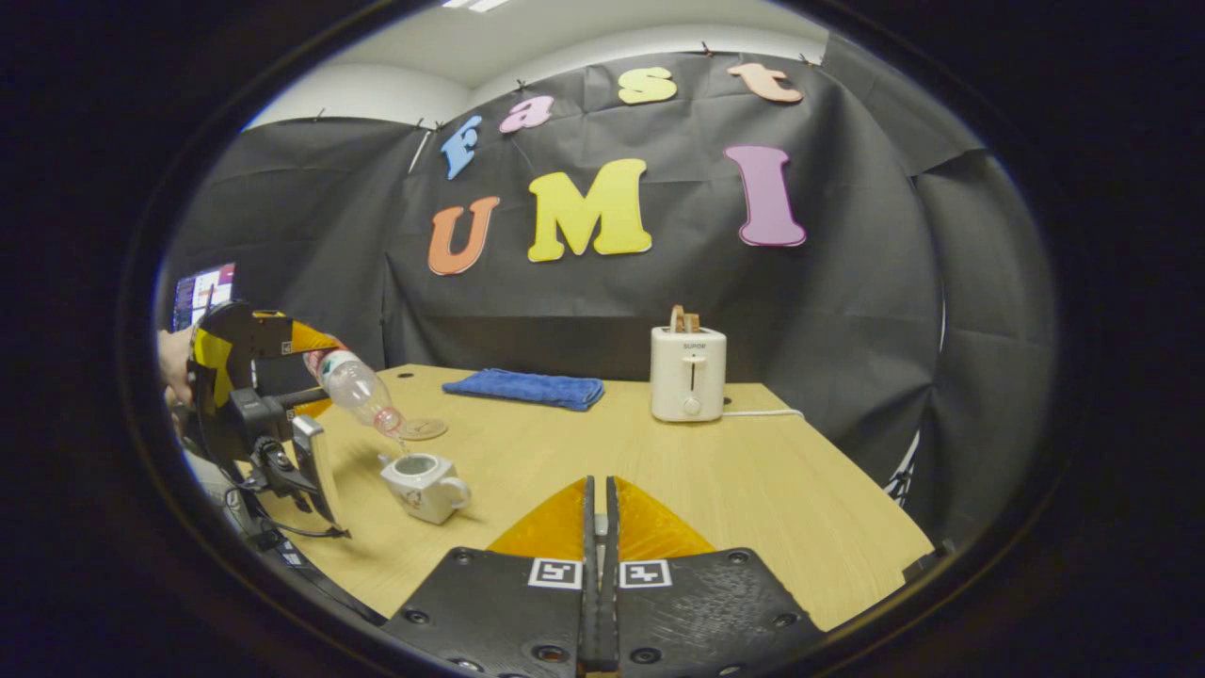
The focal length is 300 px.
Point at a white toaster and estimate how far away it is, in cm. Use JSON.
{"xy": [689, 373], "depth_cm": 46.4}
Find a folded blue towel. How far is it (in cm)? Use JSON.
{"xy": [525, 387], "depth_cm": 62.5}
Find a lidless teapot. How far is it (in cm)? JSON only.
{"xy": [420, 482], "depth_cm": 19.0}
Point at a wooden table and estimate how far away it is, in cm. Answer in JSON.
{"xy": [754, 499], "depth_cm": 24.5}
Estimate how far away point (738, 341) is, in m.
0.65
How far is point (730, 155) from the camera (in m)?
0.53
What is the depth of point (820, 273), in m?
0.53
